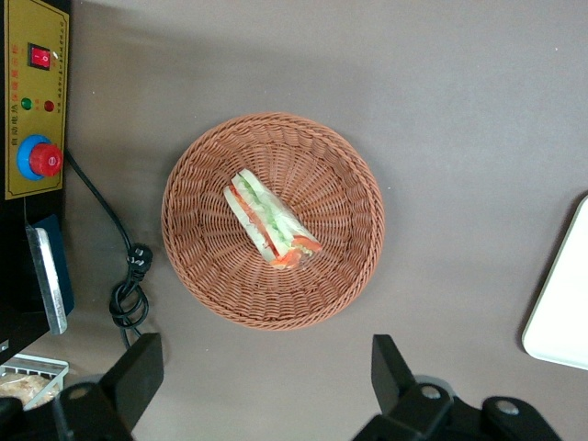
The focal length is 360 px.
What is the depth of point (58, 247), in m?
0.500
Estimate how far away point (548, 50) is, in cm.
44.4
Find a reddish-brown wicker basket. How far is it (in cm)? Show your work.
Location: (359, 207)
Edge pixels: (162, 221), (383, 221)
Span in pixels = 383 - 162 = 221 px
Real span ~ 29.1 cm
Depth = focal length * real span / span in pixels = 360 * 29.1 / 221 = 47.4 cm
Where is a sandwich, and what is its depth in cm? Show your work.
Location: (268, 219)
Edge pixels: (250, 238), (285, 205)
Span in pixels = sqrt((285 - 250)**2 + (238 - 205)**2) = 48 px
Real span ~ 5.9 cm
Depth = focal length * real span / span in pixels = 360 * 5.9 / 48 = 44.2 cm
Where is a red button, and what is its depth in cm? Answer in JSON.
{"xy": [45, 159], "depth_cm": 45.1}
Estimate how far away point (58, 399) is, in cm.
10.1
